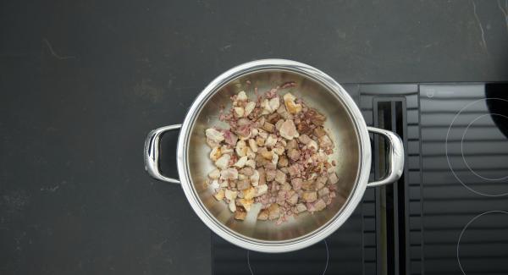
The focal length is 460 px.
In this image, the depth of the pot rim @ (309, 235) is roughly 24.0 inches.
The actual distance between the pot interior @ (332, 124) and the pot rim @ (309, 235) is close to 6.6 inches.
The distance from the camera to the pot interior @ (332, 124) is 26.6 inches.
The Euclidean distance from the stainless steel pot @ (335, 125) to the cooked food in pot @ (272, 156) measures 4.0 inches.
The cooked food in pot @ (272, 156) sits 26.2 inches from the camera.
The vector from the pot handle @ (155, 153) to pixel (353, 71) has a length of 13.0 inches.
